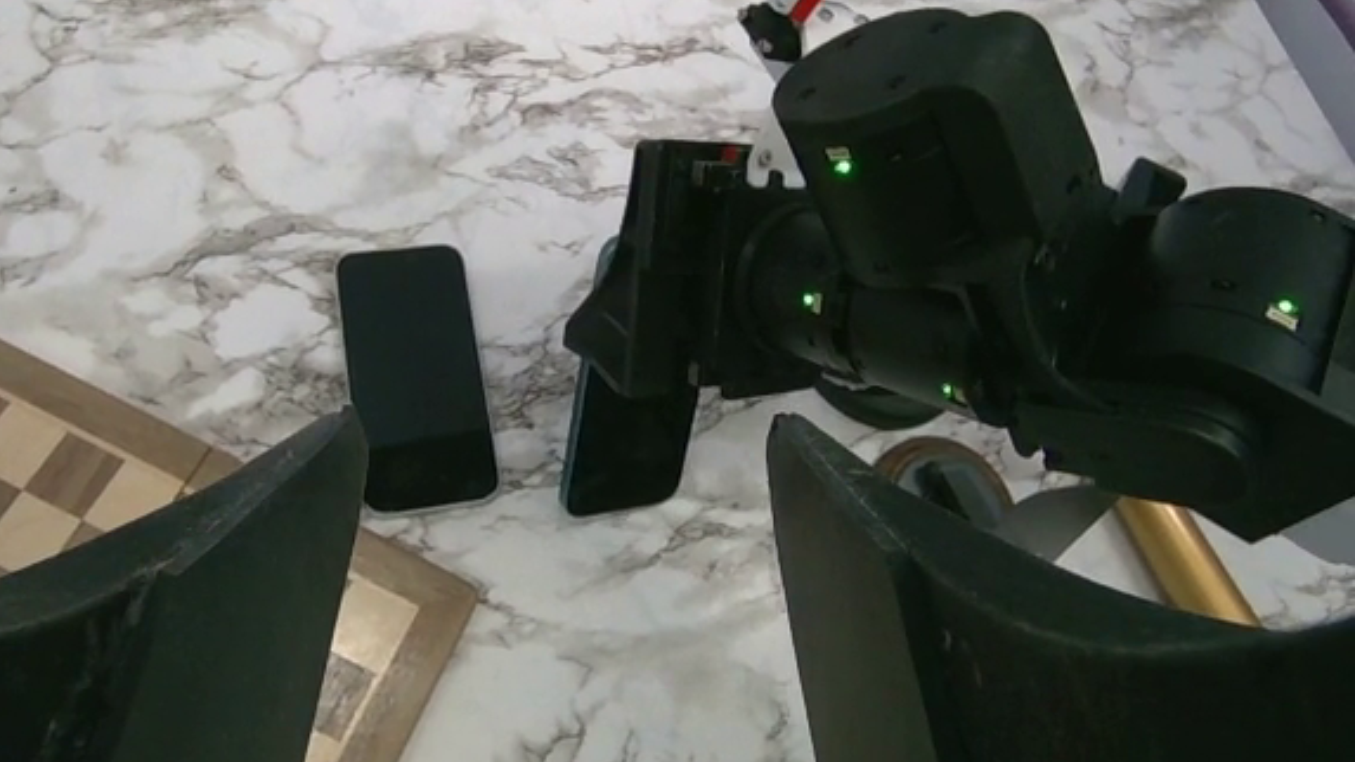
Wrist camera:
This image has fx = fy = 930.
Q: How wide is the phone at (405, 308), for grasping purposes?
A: It's about 6.6cm across.
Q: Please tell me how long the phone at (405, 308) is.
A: I'd guess 14.4cm.
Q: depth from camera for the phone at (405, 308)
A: 50.1cm.
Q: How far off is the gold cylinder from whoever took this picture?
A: Depth: 51.9cm.
